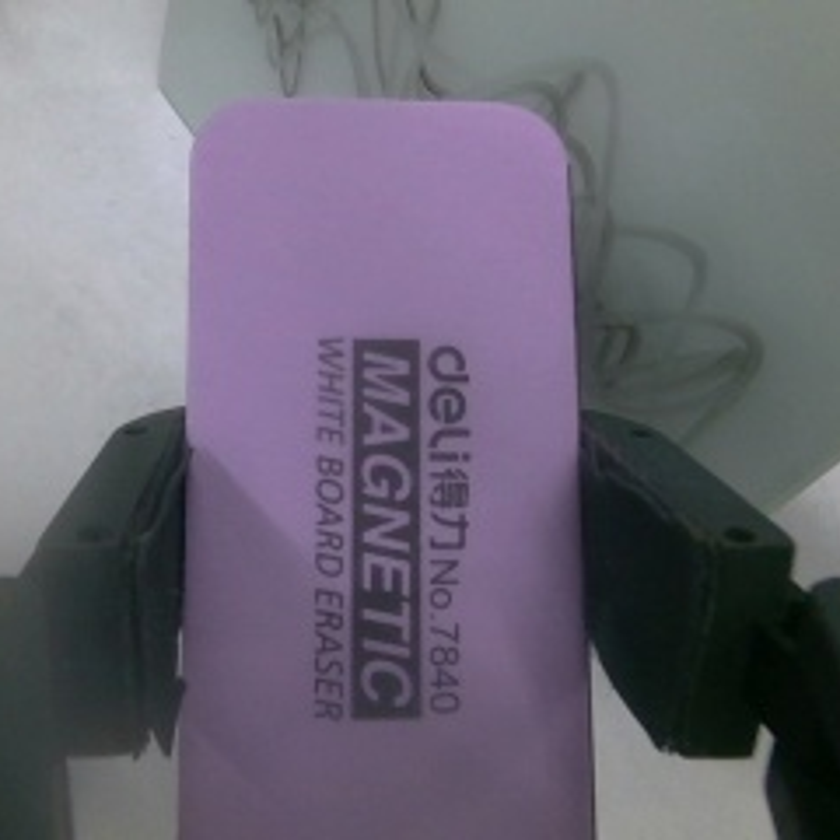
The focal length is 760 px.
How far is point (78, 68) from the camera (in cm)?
25.8
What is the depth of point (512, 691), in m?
0.078
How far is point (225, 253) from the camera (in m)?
0.085
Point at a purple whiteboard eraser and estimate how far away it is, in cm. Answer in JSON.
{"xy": [386, 663], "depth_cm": 7.8}
